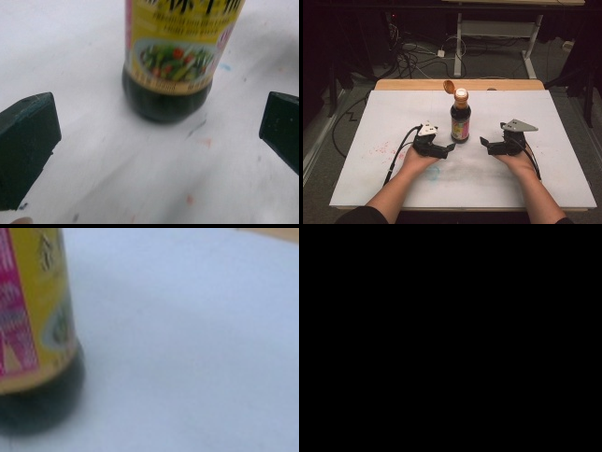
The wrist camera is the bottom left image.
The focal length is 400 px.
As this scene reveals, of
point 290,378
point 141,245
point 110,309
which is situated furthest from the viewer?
point 141,245

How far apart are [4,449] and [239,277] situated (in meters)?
0.21

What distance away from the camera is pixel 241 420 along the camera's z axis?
0.664 feet

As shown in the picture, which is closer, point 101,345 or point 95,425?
point 95,425

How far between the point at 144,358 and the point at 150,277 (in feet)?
0.30

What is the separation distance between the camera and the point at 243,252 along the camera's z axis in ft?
1.12

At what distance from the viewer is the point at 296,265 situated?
32.7 cm

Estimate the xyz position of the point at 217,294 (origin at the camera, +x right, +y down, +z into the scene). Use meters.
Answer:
(0.048, -0.032, 0.291)

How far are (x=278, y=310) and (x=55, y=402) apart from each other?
16.9 centimetres

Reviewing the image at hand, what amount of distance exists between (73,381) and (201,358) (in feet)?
0.27

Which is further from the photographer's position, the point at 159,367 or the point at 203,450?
the point at 159,367

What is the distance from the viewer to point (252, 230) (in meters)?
0.41

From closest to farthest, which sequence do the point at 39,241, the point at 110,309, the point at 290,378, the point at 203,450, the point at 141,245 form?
1. the point at 39,241
2. the point at 203,450
3. the point at 290,378
4. the point at 110,309
5. the point at 141,245

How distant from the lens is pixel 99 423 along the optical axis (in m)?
0.20

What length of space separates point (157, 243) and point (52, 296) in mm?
212

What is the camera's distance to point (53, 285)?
0.15 meters

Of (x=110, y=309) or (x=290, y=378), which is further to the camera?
(x=110, y=309)

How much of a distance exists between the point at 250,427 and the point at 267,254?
0.19 metres

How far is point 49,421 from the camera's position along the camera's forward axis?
0.20 meters

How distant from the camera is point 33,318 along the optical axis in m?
0.15

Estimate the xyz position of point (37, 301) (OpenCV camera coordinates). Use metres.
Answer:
(-0.043, -0.014, 0.149)

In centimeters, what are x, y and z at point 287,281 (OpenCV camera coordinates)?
(10.1, -4.2, 30.8)

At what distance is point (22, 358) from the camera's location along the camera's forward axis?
6.20 inches
